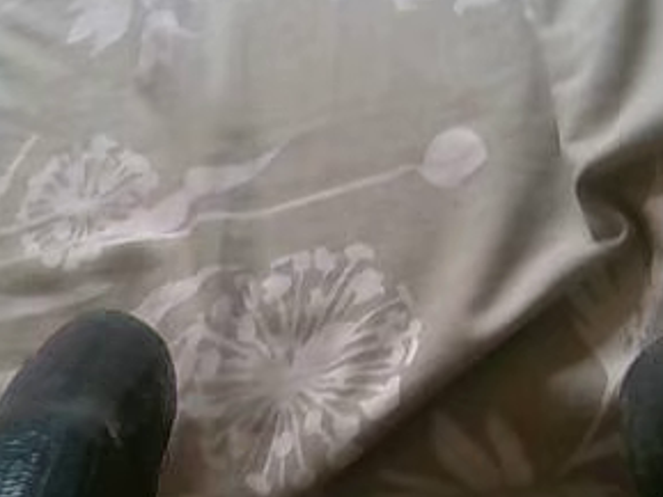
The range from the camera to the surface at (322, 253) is 31.2 centimeters.
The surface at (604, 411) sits 27.8 centimeters from the camera.
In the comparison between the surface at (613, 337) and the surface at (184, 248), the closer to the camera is the surface at (613, 337).
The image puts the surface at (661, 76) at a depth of 28.0 centimeters.
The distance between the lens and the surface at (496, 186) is 29.6 centimeters.
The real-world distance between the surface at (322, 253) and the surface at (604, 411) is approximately 10.4 centimeters.
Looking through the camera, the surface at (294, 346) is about 30.5 centimeters away.
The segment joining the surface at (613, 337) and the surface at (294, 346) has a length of 10.1 centimeters.
